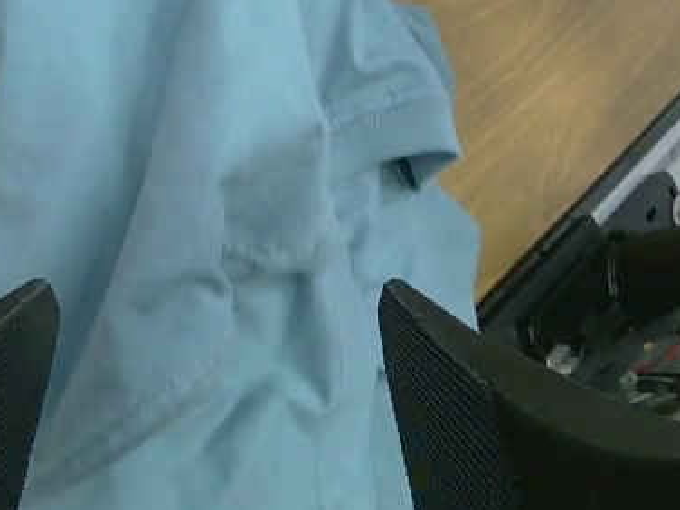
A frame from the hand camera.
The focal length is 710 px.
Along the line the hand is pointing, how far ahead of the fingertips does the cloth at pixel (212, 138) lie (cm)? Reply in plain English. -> The along-axis distance from the fingertips to the cloth at pixel (212, 138) works out to 5.9 centimetres.
